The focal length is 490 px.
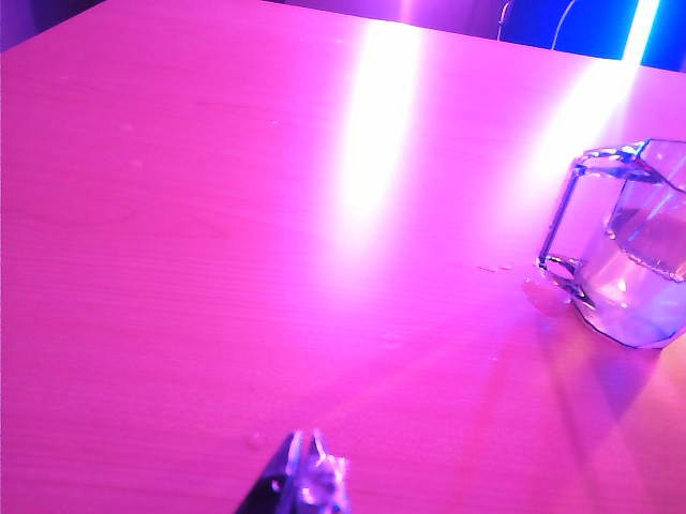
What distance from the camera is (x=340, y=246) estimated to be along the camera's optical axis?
1.086 ft

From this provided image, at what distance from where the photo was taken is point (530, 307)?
309mm

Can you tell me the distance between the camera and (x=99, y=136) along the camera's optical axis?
1.301 ft

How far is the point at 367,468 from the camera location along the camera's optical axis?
21.3cm

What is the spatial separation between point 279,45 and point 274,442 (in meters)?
0.559

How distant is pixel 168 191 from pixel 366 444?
233mm

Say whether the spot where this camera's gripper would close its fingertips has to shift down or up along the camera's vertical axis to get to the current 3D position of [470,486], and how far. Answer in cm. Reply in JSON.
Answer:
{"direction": "down", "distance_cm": 6.2}

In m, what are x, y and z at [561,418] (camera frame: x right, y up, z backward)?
(0.106, -0.081, -0.248)

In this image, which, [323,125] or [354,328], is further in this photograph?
[323,125]

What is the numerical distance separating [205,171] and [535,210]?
0.883ft

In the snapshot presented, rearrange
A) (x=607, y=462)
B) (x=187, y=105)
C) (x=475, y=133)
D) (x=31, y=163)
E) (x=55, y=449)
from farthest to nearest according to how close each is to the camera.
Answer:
(x=475, y=133), (x=187, y=105), (x=31, y=163), (x=607, y=462), (x=55, y=449)

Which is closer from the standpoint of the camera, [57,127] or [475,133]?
[57,127]

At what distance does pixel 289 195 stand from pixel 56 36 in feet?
1.303

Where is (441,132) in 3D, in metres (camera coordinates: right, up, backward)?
(0.091, 0.130, -0.499)

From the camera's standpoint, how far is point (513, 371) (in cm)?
26.7

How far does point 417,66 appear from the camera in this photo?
653 millimetres

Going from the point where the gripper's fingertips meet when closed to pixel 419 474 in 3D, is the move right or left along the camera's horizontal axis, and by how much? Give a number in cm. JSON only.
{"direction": "right", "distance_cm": 3.9}

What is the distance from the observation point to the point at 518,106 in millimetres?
588

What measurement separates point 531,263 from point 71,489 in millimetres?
296

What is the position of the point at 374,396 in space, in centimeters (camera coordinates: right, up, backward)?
(1.1, -6.9, -24.2)

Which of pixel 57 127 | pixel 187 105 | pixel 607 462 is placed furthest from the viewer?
pixel 187 105

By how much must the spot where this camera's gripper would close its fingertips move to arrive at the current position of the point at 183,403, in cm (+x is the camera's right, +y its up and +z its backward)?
(-6.8, -2.9, -13.0)

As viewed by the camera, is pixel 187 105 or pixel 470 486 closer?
pixel 470 486

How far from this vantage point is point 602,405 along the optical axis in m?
0.258

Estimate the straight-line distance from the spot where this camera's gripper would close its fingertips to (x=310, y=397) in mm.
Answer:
145

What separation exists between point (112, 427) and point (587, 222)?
36.6 cm

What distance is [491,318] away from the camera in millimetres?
297
